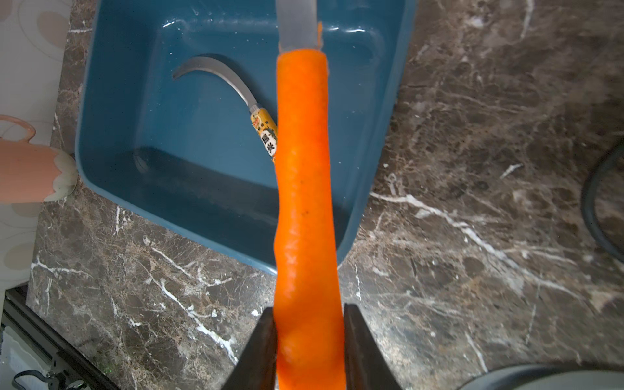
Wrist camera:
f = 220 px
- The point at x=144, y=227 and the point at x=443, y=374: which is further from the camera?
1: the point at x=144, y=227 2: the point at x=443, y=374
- 1: the point at x=144, y=227
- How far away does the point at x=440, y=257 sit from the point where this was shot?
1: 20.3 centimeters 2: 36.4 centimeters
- 1: 20.3 centimeters
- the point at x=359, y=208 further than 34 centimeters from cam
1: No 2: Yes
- 1: No
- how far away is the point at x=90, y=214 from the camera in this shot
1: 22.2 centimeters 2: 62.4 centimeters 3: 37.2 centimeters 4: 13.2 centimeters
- 3: 37.2 centimeters
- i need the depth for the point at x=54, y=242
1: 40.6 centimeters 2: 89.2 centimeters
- 1: 40.6 centimeters
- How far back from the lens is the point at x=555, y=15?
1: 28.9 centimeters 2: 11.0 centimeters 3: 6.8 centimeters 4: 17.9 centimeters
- 4: 17.9 centimeters
